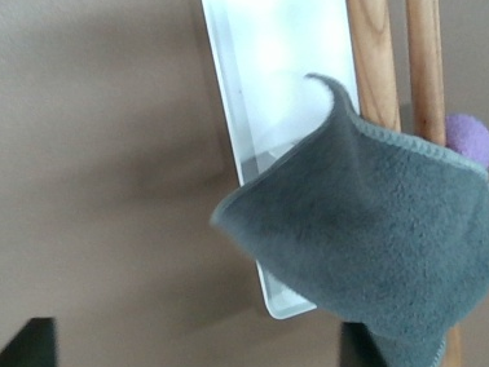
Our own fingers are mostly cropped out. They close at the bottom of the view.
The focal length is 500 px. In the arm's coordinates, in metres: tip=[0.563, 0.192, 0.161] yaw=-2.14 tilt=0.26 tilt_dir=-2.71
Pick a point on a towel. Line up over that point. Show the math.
Towel: pixel (383, 234)
Going straight down, the gripper lands at: (158, 202)
Gap right in the picture ≈ 0.084 m
Gap up in the picture ≈ 0.021 m, ignoring height (the point only appears below the landing spot because of the viewpoint)
Picture right, in the arm's axes = (cos(yaw), sin(yaw)) = (cos(-2.14), sin(-2.14)) = (-0.539, -0.842)
Picture up, in the arm's axes = (-sin(yaw), cos(yaw)) = (0.842, -0.539)
Move = gap right * picture right + gap up * picture up = 0.084 * (-0.539, -0.842) + 0.021 * (0.842, -0.539) = (-0.028, -0.082) m
Goal = tip + move = (0.563, 0.192) + (-0.028, -0.082) = (0.535, 0.110) m
Length of the move = sqrt((-0.028)^2 + (-0.082)^2) = 0.087 m
Already lined up (within 0.02 m)? 0.087 >= 0.02, so no
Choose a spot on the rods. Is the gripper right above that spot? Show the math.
Rods: pixel (370, 3)
Going straight down, the gripper lands at: (158, 202)
Gap right in the picture ≈ 0.073 m
Gap up in the picture ≈ 0.113 m
Picture right, in the arm's axes = (cos(yaw), sin(yaw)) = (cos(-2.14), sin(-2.14)) = (-0.539, -0.842)
Picture up, in the arm's axes = (-sin(yaw), cos(yaw)) = (0.842, -0.539)
Move = gap right * picture right + gap up * picture up = 0.073 * (-0.539, -0.842) + 0.113 * (0.842, -0.539) = (0.056, -0.122) m
Goal = tip + move = (0.563, 0.192) + (0.056, -0.122) = (0.619, 0.070) m
Length of the move = sqrt(0.056^2 + (-0.122)^2) = 0.134 m
Lined up (within 0.02 m)? 0.134 >= 0.02, so no
